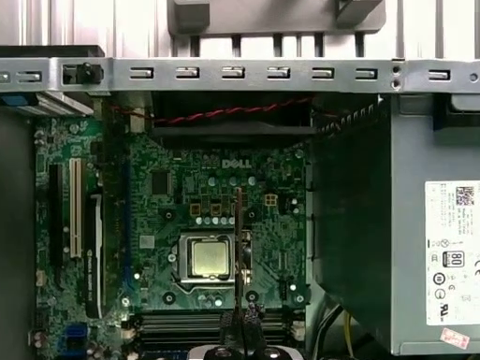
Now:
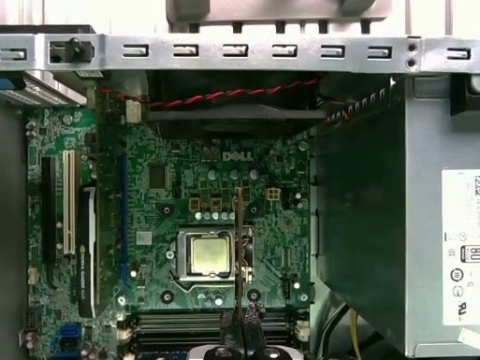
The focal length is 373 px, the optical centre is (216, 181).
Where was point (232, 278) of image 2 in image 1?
[231, 280]
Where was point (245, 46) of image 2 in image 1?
[242, 68]
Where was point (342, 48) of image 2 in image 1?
[332, 70]
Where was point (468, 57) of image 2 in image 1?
[448, 78]
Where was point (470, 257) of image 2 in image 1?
[451, 262]
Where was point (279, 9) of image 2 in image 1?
[276, 22]
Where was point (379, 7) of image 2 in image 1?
[372, 20]
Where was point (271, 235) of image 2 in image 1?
[269, 239]
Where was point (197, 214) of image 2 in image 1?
[198, 219]
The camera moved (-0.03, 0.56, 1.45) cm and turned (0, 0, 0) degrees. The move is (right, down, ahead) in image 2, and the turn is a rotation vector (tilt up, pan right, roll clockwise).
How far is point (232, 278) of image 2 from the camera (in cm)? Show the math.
Match in image 1: (231, 280)
Lens distortion: small
Corrected for the turn = (231, 280) rotated by (0, 0, 0) degrees = (231, 280)
Shift in y = 280 - 278 = 2 px, too small to triangulate
Depth ≈ 31.7 cm
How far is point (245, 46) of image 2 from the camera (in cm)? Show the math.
Match in image 1: (242, 68)
Lens distortion: small
Corrected for the turn = (242, 68) rotated by (0, 0, 0) degrees = (242, 68)
Shift in y = 68 - 46 = 22 px
Pixels from centre = 68 - 181 = -113 px
Depth = (focal length * move down - pixels from centre * move ahead) / shift = (373 * 0.56 - (-113) * 1.45) / 22 = (208.88 - (-163.85)) / 22 = 372.73 / 22 = 16.9 cm
